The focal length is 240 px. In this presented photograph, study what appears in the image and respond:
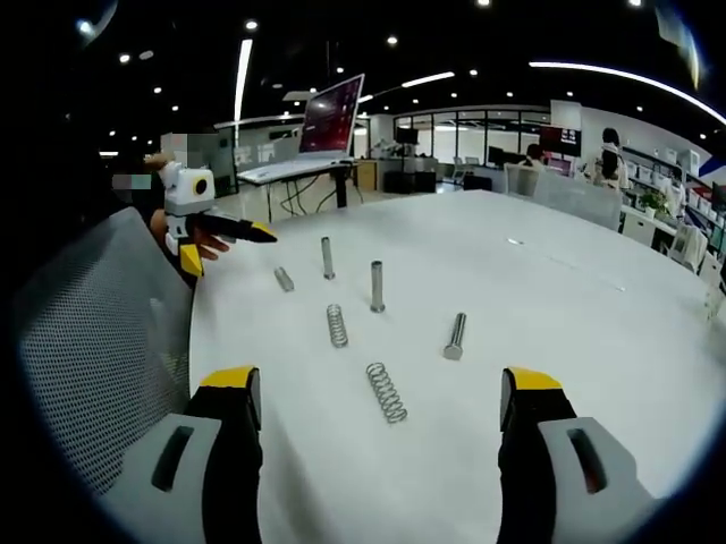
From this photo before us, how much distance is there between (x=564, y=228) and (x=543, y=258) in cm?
36.5

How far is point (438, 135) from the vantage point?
5278 millimetres

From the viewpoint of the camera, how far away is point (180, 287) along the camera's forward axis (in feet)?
0.934

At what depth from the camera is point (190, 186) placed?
23.3 cm

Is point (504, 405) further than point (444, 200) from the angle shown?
No

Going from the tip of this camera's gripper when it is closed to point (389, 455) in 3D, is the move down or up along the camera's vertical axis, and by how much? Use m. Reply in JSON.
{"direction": "down", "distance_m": 0.062}

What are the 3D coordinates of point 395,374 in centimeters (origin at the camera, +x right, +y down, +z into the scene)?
(1.9, 9.1, 18.7)

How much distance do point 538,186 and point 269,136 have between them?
18.698 feet

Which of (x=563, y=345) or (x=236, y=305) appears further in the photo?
(x=236, y=305)

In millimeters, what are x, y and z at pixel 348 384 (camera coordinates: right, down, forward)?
(-20, 96, 178)

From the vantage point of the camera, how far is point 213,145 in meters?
4.173

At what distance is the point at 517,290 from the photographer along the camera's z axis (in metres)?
0.291

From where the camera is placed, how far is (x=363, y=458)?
0.120 metres

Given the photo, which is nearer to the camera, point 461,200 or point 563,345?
point 563,345

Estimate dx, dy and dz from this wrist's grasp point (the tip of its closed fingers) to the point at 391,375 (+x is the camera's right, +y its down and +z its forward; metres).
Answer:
(0.012, 0.030, 0.061)

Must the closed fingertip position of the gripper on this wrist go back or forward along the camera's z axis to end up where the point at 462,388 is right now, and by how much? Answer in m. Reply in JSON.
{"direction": "forward", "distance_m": 0.043}

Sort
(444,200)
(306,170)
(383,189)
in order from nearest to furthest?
(306,170) < (444,200) < (383,189)

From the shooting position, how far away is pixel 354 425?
0.144m

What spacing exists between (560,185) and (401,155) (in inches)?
185.69

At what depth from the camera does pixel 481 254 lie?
0.403m

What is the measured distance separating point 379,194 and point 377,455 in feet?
15.762

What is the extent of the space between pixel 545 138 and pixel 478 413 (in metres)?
3.522

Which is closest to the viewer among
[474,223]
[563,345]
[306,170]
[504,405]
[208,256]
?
[504,405]

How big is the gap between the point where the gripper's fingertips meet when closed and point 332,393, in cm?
7.0

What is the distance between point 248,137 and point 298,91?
1679mm

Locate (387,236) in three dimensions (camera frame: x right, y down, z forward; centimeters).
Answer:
(3.0, -6.2, 49.3)

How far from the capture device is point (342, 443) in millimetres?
130
